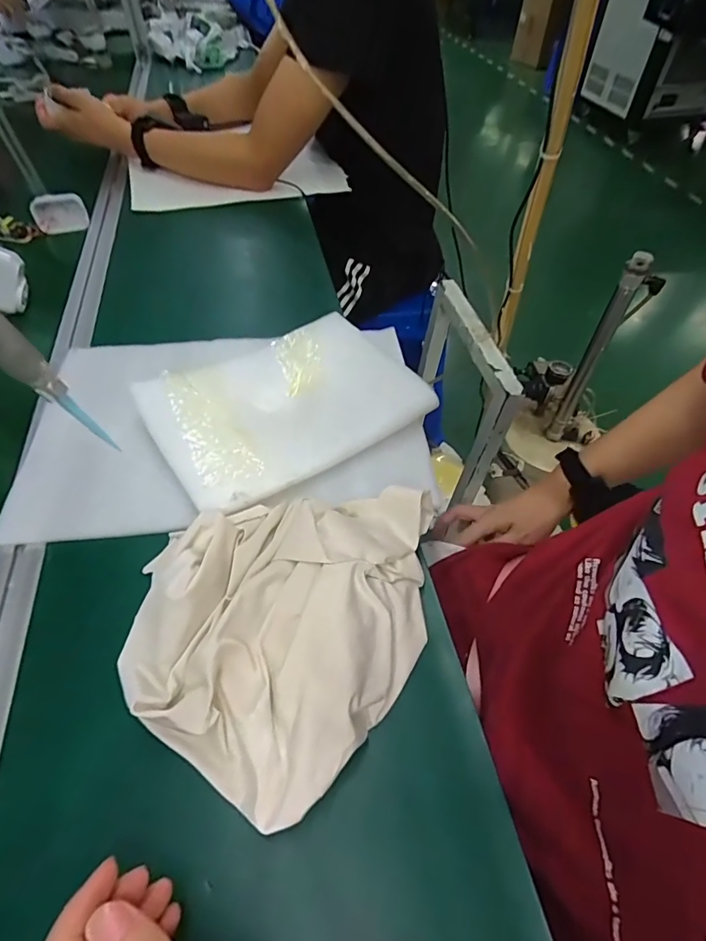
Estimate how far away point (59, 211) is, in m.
0.70
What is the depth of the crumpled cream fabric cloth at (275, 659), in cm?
32.7
